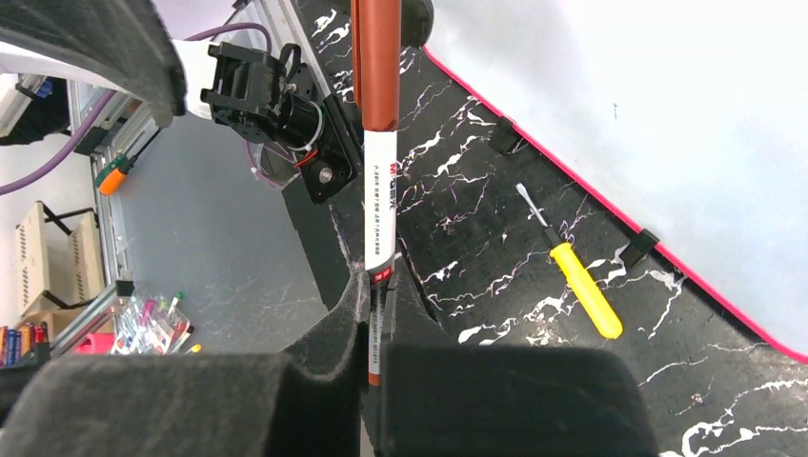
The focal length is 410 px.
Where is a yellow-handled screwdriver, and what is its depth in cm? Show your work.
Pixel: (607, 323)
Edges: (517, 184), (617, 337)
Size in the image = sqrt((617 - 517)**2 + (337 - 184)**2) = 183 px
Actual size ~ 15.1 cm
Depth = focal length * actual size / size in the image = 410 * 15.1 / 183 = 33.8 cm
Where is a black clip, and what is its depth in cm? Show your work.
Pixel: (643, 242)
Edges: (624, 262), (652, 233)
Size in the image = sqrt((652 - 624)**2 + (262 - 233)**2) = 40 px
Actual size ~ 2.8 cm
Depth = focal length * actual size / size in the image = 410 * 2.8 / 40 = 28.7 cm
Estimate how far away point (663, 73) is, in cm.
23.3
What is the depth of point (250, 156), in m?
0.60
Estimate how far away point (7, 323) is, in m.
1.89
